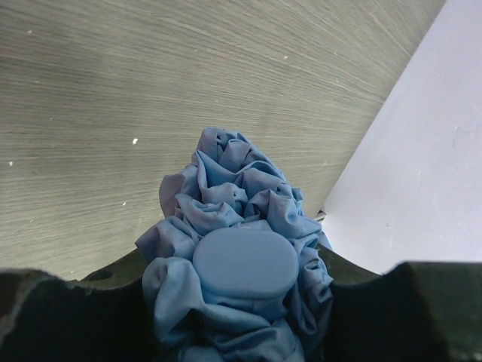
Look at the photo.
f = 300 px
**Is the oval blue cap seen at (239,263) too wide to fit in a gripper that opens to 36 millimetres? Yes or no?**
no

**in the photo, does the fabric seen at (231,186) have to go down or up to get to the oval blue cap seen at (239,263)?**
down

